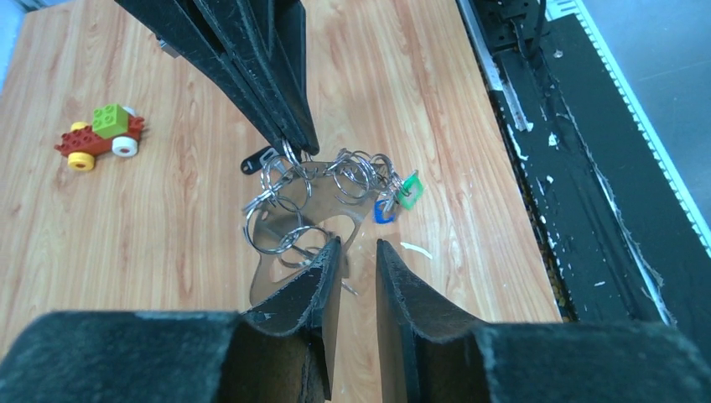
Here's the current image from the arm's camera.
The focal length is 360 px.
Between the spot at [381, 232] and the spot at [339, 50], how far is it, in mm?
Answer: approx. 252 mm
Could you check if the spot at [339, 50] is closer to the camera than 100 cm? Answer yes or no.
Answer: yes
